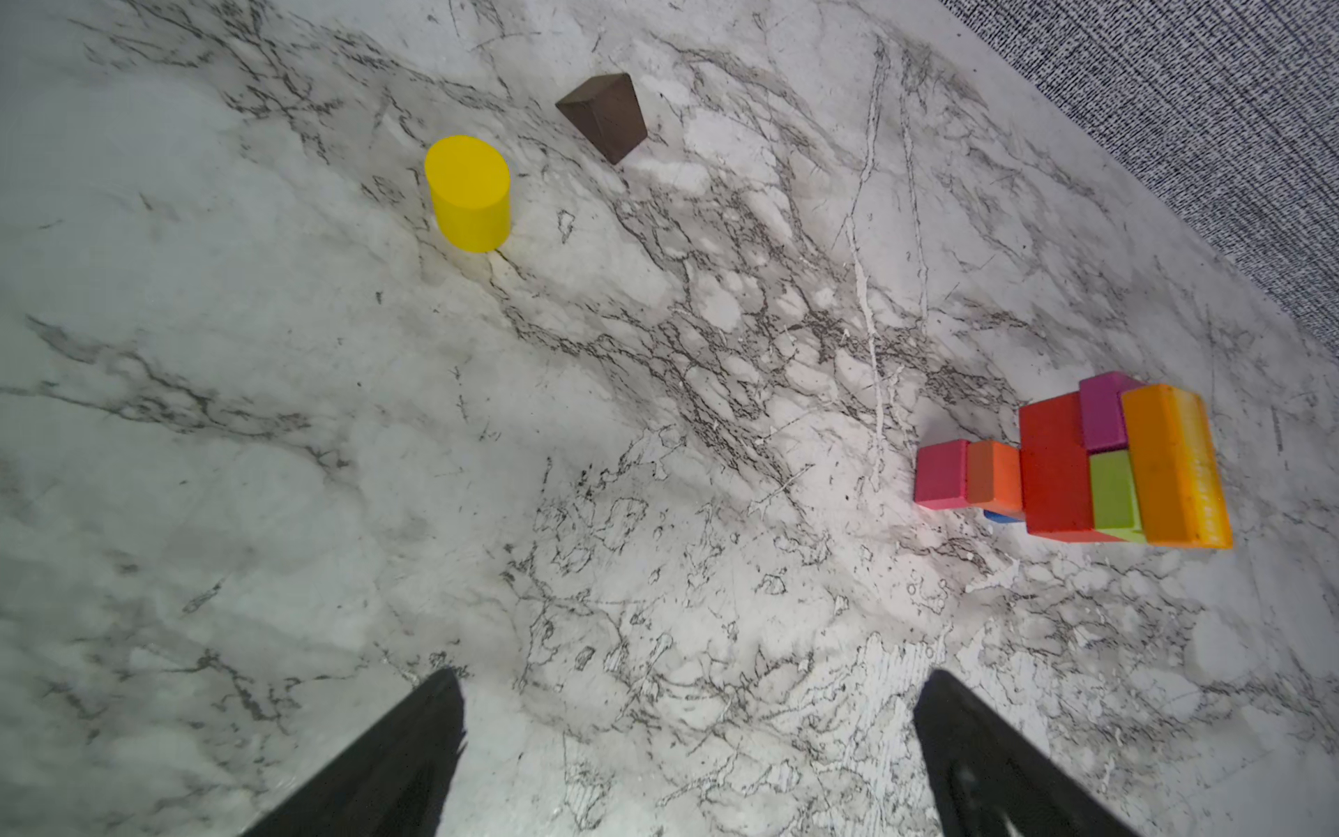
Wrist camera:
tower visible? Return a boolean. True
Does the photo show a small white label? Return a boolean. False
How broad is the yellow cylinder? About 2.9 centimeters.
